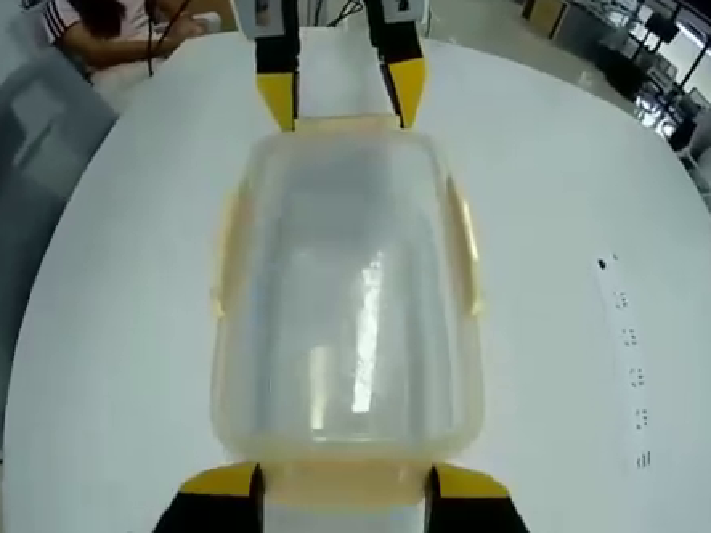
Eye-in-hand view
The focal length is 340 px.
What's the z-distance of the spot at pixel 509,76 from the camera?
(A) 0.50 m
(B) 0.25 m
(A)
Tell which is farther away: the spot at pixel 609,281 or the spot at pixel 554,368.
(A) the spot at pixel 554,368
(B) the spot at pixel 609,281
(B)
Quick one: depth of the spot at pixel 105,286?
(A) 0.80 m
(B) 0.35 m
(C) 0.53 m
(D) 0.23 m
(D)
